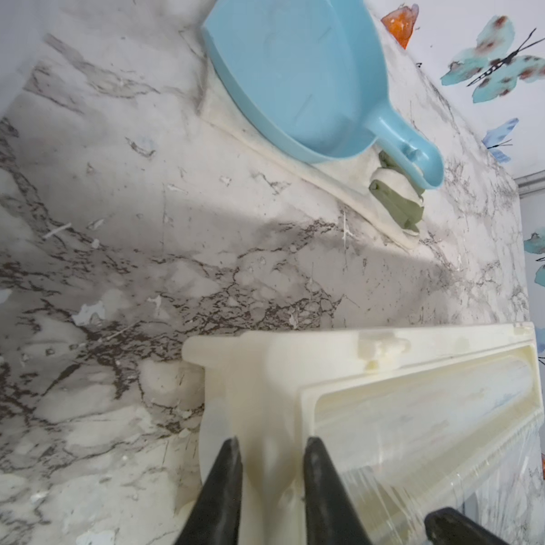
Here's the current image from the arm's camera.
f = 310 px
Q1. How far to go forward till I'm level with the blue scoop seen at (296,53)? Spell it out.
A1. Seven inches.

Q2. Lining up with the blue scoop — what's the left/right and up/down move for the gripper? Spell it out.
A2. One inch to the right, five inches up.

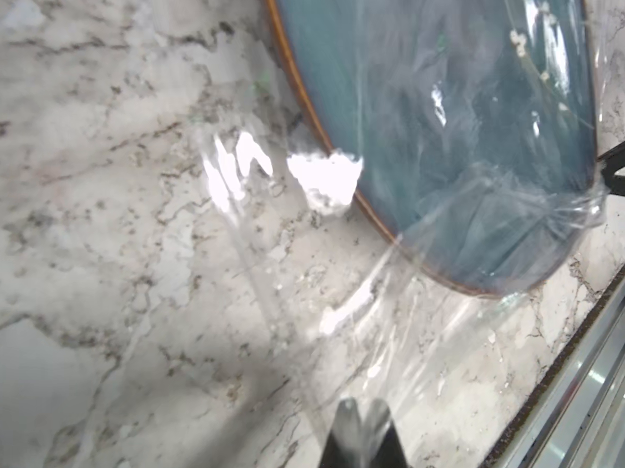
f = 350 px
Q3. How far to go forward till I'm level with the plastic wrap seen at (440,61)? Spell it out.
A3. Three inches.

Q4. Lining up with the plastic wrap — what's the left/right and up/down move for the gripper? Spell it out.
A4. One inch to the right, three inches up.

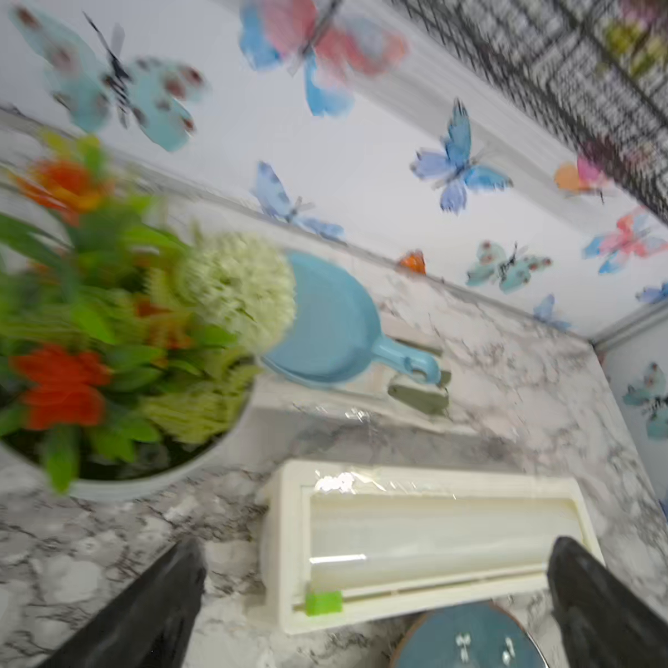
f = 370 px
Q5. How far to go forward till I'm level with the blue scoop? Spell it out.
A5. Twelve inches.

